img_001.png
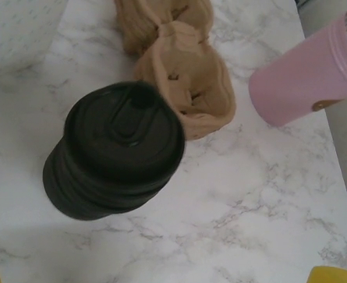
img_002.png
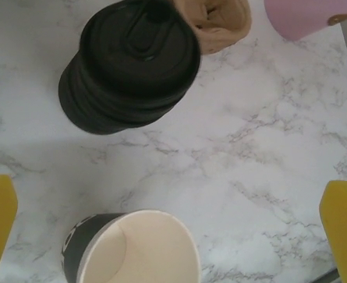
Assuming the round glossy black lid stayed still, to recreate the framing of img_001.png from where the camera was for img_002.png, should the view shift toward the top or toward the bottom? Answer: Toward the top
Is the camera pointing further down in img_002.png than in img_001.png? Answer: Yes
